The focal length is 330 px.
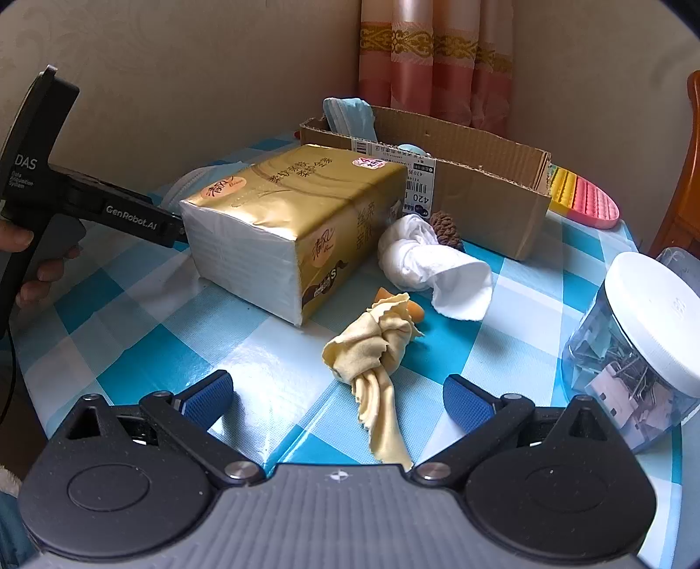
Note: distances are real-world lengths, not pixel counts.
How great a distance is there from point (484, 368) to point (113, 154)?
406 millimetres

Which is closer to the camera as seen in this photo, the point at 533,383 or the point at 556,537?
the point at 556,537

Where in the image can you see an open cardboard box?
(481,192)

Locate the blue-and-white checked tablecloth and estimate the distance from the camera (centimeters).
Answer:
[145,350], 16.7 centimeters

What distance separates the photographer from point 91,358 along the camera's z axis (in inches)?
6.25

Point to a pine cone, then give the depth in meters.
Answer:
[446,227], 0.198 meters

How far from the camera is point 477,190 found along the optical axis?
222mm

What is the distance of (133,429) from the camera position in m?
0.077

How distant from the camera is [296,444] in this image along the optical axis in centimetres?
13.3

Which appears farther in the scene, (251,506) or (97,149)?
(97,149)

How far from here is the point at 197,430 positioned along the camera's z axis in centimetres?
7.0

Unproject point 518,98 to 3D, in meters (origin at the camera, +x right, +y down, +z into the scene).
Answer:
(0.583, -0.658, 0.792)

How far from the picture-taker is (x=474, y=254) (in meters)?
0.244

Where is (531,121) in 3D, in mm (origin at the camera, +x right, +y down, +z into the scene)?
(630, -588, 816)

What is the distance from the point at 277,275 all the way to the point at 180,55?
1.140ft

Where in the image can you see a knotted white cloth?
[420,258]

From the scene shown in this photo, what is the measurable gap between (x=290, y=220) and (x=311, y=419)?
95mm

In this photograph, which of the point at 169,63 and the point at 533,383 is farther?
the point at 169,63

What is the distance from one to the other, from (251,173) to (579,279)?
278mm

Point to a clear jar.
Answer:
(635, 350)

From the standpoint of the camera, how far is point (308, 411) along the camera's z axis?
0.480 ft

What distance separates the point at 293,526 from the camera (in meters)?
0.042

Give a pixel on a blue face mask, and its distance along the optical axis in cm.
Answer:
(348, 114), 28.6 cm
